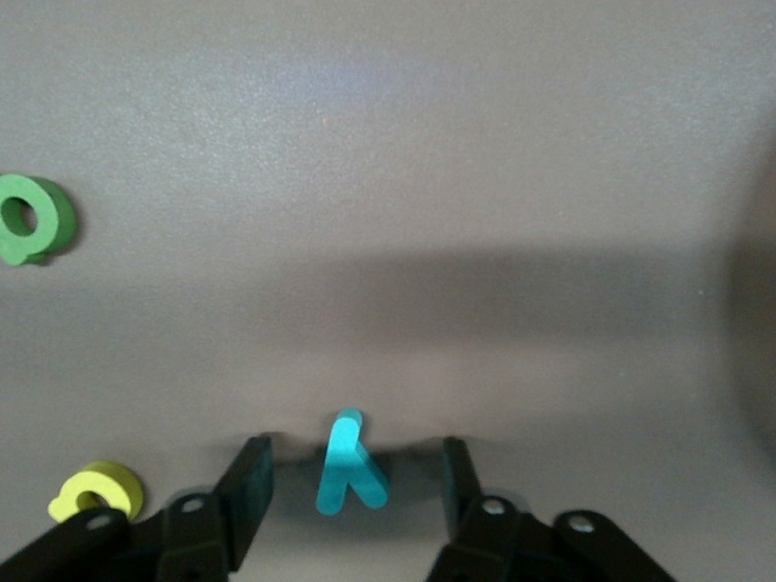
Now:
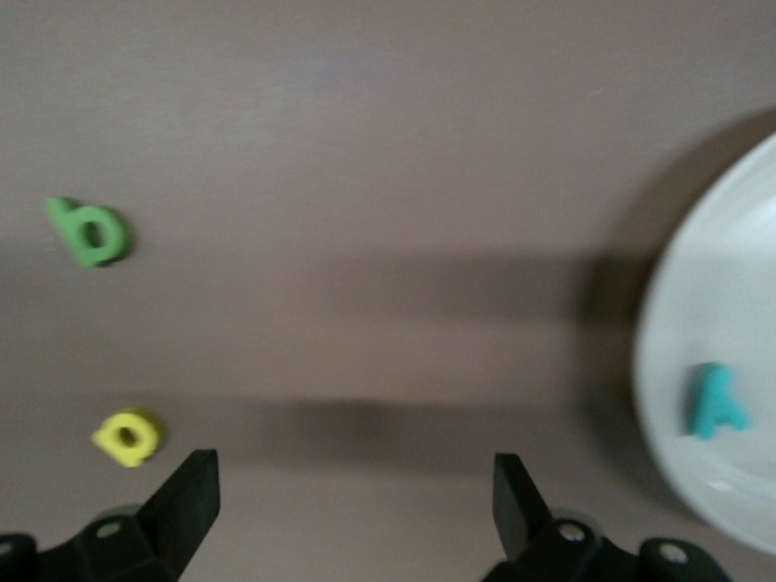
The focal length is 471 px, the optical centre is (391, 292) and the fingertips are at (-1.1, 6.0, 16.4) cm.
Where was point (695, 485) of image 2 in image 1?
out of view
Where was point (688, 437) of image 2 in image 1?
out of view
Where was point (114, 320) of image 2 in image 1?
[61, 341]
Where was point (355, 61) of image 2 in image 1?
out of view
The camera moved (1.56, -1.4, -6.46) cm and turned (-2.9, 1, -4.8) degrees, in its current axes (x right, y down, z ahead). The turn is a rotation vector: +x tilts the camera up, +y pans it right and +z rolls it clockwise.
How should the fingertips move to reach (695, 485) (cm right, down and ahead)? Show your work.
In image 1: out of view, so can't triangulate
Estimated depth ≈ 20.1 cm
Right of the camera ≈ 13.2 cm
Down from the camera ≈ 8.3 cm
Offset = (right, down, depth) − fingertips = (13.2, 8.3, 20.1) − (-1.1, 6.0, 16.4) = (14.3, 2.3, 3.7) cm
Would the fingertips close on that exact spot? no
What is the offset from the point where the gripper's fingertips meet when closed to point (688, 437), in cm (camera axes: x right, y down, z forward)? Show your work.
In image 1: out of view, so can't triangulate
Estimated depth ≈ 20.7 cm
Right of the camera = (x − centre x) × depth / focal length = (688 − 391) × 20.7 / 471 = 13.1 cm
Down from the camera = (y − centre y) × depth / focal length = (437 − 292) × 20.7 / 471 = 6.4 cm
Offset = (right, down, depth) − fingertips = (13.1, 6.4, 20.7) − (-1.1, 6.0, 16.4) = (14.2, 0.4, 4.3) cm
Would the fingertips close on that exact spot? no
